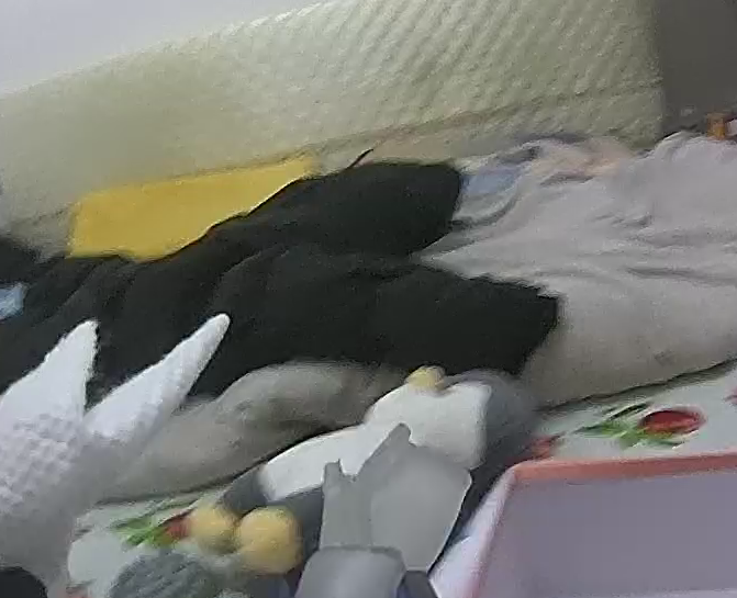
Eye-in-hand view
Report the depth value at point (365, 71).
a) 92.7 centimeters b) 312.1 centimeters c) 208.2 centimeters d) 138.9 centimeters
c
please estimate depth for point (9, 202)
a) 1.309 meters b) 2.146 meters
b
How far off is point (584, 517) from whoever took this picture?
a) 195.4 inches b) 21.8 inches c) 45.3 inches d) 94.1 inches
b
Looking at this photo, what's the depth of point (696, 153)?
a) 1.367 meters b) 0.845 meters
a
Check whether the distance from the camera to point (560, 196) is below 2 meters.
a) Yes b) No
a
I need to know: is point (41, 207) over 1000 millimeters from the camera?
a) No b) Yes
b
